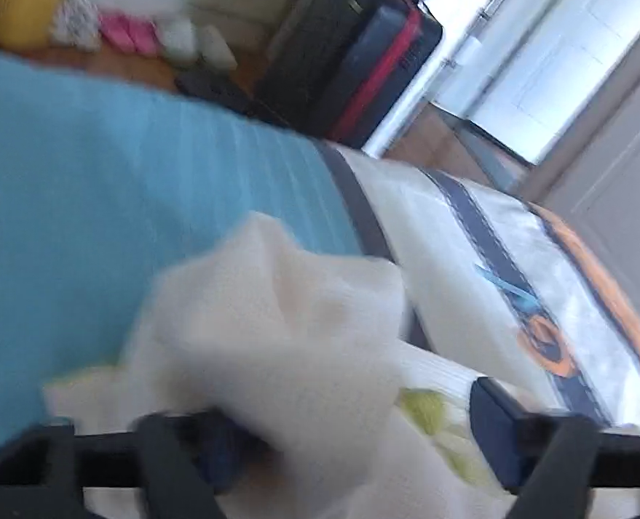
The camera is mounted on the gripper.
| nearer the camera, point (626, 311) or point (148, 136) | point (148, 136) |
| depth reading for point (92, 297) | 28 cm |
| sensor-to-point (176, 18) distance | 158 cm |
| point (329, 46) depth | 117 cm |
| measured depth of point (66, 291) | 27 cm |
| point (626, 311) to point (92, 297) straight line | 69 cm |
